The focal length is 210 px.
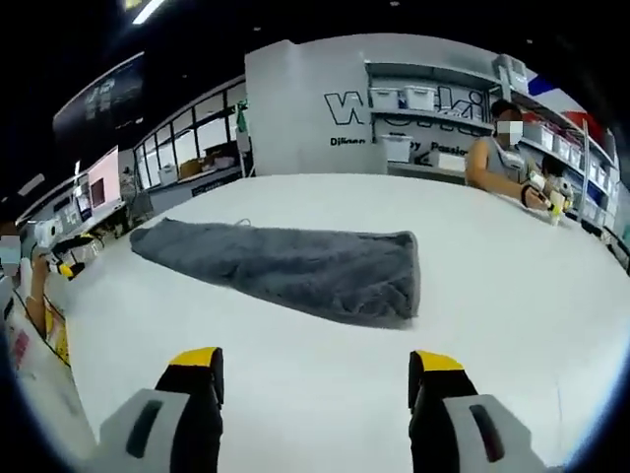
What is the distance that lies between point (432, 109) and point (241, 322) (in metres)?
2.354

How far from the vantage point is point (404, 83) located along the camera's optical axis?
185.5cm

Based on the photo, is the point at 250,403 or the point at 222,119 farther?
the point at 222,119

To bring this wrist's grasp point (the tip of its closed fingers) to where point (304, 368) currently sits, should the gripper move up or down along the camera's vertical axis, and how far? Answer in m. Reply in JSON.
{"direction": "down", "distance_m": 0.047}

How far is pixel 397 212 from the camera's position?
0.463m

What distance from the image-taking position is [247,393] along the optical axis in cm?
14.0

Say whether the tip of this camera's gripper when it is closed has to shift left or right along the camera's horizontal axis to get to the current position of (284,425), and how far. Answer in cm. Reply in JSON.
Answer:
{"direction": "left", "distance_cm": 3.5}

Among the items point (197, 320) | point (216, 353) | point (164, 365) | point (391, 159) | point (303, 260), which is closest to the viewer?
point (216, 353)

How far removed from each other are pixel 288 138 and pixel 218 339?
9.784ft

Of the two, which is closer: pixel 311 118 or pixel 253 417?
pixel 253 417

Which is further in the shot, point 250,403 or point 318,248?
point 318,248

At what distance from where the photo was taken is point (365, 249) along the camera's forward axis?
304mm

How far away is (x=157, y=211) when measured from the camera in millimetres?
2298

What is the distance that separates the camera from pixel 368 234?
0.353m

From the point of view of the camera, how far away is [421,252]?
0.304 metres

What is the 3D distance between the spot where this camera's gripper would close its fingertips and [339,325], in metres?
0.079

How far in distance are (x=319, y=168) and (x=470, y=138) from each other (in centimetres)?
229.1

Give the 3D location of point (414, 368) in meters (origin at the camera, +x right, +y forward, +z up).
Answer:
(0.048, 0.082, -0.057)

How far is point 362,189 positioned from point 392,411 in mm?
656

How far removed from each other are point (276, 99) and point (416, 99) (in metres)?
1.924

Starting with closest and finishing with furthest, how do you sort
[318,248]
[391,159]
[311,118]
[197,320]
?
[197,320] → [318,248] → [391,159] → [311,118]

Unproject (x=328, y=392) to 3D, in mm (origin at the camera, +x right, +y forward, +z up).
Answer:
(9, 140, -114)

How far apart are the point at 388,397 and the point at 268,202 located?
605mm

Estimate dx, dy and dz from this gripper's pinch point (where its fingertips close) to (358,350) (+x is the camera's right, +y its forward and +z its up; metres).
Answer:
(0.028, 0.046, -0.036)

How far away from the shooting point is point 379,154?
2.460 meters

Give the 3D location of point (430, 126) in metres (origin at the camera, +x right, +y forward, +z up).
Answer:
(1.558, 2.136, 1.713)

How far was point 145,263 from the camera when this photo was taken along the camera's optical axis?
35.8 centimetres
